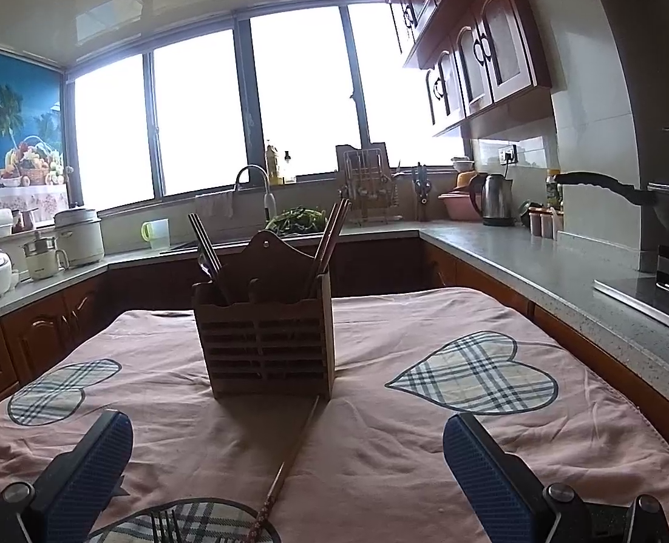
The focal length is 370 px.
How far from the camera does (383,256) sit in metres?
1.495

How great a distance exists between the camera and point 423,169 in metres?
1.829

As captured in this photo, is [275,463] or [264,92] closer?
[275,463]

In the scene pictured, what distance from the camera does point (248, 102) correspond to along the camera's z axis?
7.103 feet

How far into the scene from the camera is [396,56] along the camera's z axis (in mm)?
2135

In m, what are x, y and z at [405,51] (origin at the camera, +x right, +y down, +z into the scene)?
(0.442, -1.269, 1.861)

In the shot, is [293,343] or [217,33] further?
[217,33]

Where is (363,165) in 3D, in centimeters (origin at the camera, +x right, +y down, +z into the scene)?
(15.7, -54.7, 187.2)

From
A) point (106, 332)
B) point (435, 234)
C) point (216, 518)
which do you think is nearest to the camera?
point (216, 518)

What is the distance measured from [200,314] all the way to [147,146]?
2.298m

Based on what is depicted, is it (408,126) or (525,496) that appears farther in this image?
(408,126)

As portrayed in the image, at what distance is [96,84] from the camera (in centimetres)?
211.4

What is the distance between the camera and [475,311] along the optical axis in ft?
1.992

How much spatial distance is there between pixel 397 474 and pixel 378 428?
6.9 centimetres

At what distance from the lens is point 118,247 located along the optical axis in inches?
80.90

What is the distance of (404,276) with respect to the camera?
4.928 ft

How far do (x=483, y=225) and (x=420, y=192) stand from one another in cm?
42.1

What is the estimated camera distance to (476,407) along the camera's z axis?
0.338 metres

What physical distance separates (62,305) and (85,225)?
1.883ft

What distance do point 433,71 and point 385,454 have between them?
1.987 metres

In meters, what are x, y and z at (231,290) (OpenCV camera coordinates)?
(-0.105, 0.019, 0.371)

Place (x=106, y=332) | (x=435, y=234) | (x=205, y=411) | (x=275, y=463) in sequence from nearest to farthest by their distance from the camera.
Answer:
1. (x=275, y=463)
2. (x=205, y=411)
3. (x=106, y=332)
4. (x=435, y=234)

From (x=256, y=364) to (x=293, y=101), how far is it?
7.065 ft
